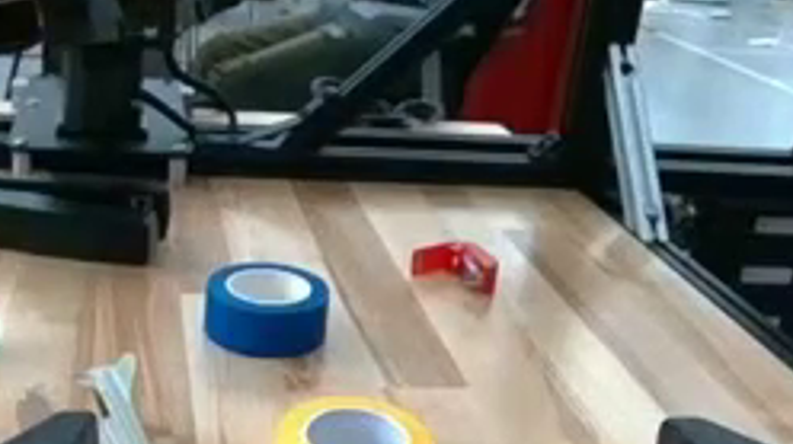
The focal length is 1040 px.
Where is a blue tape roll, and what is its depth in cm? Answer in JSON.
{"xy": [266, 298], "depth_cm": 52.3}
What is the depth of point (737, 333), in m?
0.598
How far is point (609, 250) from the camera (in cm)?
70.6
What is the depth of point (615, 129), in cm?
75.7
